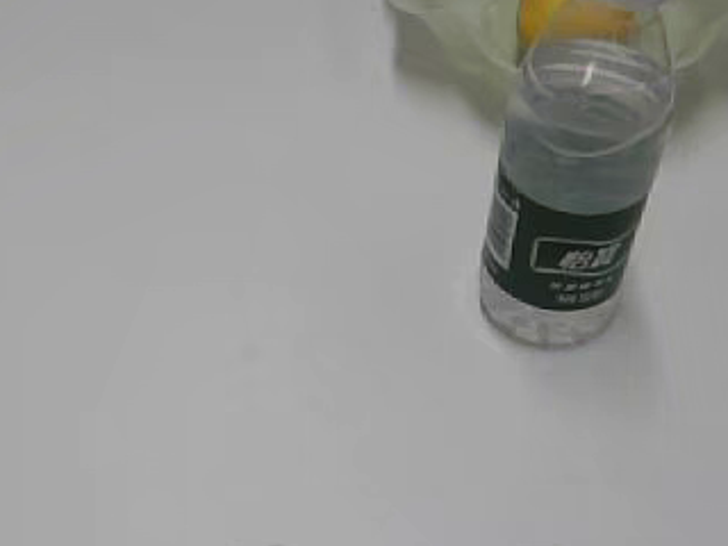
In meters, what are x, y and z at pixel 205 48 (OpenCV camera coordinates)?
(-0.083, -0.117, 0.596)

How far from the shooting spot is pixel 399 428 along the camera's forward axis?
42.3 centimetres

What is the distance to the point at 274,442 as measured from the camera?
417 mm

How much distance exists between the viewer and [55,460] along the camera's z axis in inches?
16.08

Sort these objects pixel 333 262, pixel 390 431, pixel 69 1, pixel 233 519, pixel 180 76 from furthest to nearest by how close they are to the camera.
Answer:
pixel 69 1
pixel 180 76
pixel 333 262
pixel 390 431
pixel 233 519

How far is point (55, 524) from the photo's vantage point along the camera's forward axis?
39.0 cm

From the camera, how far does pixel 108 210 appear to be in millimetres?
506

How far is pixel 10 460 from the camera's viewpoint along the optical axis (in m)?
0.408

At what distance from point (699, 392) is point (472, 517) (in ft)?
0.365

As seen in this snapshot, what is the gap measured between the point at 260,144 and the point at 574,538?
0.249m

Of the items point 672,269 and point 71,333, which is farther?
point 672,269

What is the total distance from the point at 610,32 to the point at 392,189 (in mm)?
171

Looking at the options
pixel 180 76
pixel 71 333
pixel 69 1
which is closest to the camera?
pixel 71 333

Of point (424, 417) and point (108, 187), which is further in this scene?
point (108, 187)

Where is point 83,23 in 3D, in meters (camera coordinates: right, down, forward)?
(-0.150, -0.133, 0.610)

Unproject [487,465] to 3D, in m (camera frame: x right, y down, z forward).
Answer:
(0.046, 0.071, 0.412)

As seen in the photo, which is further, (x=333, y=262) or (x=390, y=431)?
(x=333, y=262)

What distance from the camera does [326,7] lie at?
0.627 meters

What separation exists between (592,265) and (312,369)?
0.382 ft

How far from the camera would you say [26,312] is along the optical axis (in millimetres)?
460

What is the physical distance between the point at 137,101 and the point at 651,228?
0.843 ft

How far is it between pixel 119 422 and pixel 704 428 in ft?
0.732

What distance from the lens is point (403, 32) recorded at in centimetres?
61.1
